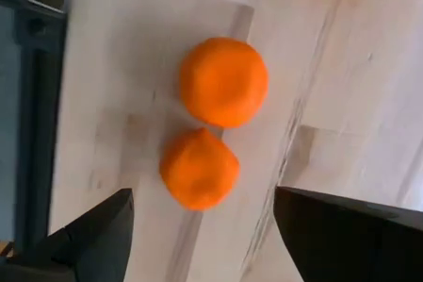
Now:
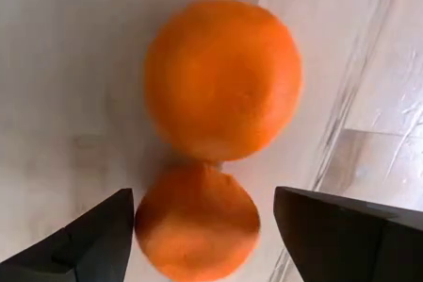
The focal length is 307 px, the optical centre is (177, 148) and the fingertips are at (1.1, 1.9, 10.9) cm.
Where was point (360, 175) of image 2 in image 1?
[313, 159]
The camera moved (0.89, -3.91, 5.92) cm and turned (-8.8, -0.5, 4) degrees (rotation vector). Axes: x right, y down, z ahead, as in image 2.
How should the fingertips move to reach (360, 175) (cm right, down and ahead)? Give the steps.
Match in image 1: (313, 159)
Lens distortion: small
Without the rotation = (313, 159) rotated by (8.8, 0.5, -4) degrees = (316, 102)
Shift in y = 102 - 175 = -73 px
Pixels from centre = 102 - 148 = -46 px
Depth = (focal length * move down - pixels from centre * move ahead) / shift = (307 * (-3.91) - (-46) * 5.92) / (-73) = (-1200.37 - (-272.32)) / (-73) = -928.05 / (-73) = 12.7 cm
Right of the camera = (x - centre x) * depth / focal length = (360 - 177) * 12.7 / 307 = 7.6 cm
Down from the camera = (y - centre y) * depth / focal length = (175 - 148) * 12.7 / 307 = 1.1 cm
From the fingertips = (right, down, depth) - fingertips = (7.6, 1.1, 12.7) - (1.1, 1.9, 10.9) = (6.5, -0.8, 1.8) cm
If I closed now, would that point be between the fingertips? no
